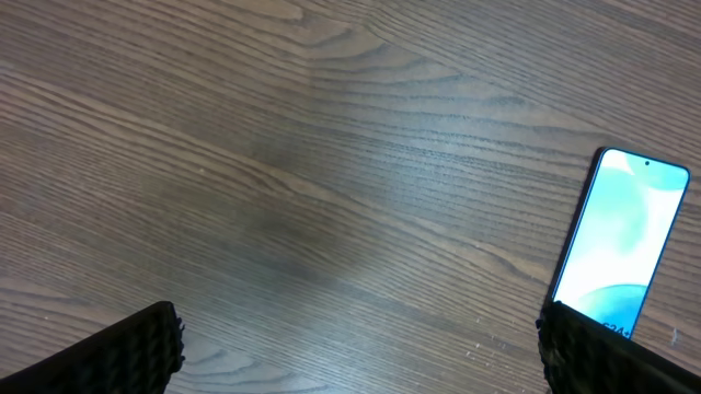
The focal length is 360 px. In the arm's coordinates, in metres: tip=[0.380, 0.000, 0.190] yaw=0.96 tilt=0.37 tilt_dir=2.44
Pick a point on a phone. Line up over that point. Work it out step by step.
Phone: at (636, 185)
Spot straight below the gripper: (342, 218)
Error right in the picture: about 0.235 m
Error up in the picture: about 0.028 m
Picture right, in the arm's axes = (cos(yaw), sin(yaw)) = (cos(0.96), sin(0.96)) = (0.574, 0.819)
Picture up, in the arm's axes = (-sin(yaw), cos(yaw)) = (-0.819, 0.574)
Move = error right * picture right + error up * picture up = 0.235 * (0.574, 0.819) + 0.028 * (-0.819, 0.574) = (0.112, 0.209) m
Target = tip + move = (0.380, 0.000) + (0.112, 0.209) = (0.492, 0.209) m
Length of the move = sqrt(0.112^2 + 0.209^2) = 0.237 m
Lined up before moving (within 0.02 m)? 0.237 >= 0.02, so no
